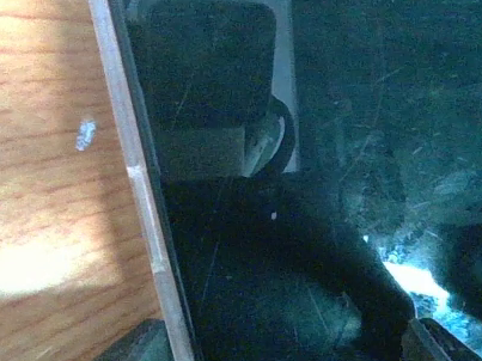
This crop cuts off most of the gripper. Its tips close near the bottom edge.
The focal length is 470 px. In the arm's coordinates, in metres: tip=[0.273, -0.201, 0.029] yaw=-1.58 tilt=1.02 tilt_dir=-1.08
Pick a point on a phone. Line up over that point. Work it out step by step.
Phone: pixel (310, 44)
Where the gripper would land: (287, 348)
Gap right in the picture: about -0.003 m
Gap up in the picture: about 0.060 m
Picture right, in the arm's axes = (cos(yaw), sin(yaw)) = (cos(-1.58), sin(-1.58)) = (-0.009, -1.000)
Picture up, in the arm's axes = (-sin(yaw), cos(yaw)) = (1.000, -0.009)
Move = gap right * picture right + gap up * picture up = -0.003 * (-0.009, -1.000) + 0.060 * (1.000, -0.009) = (0.060, 0.002) m
New position = tip + move = (0.273, -0.201) + (0.060, 0.002) = (0.333, -0.199) m
Length of the move = sqrt(0.060^2 + 0.002^2) = 0.060 m
Already lined up (within 0.02 m)? 0.060 >= 0.02, so no
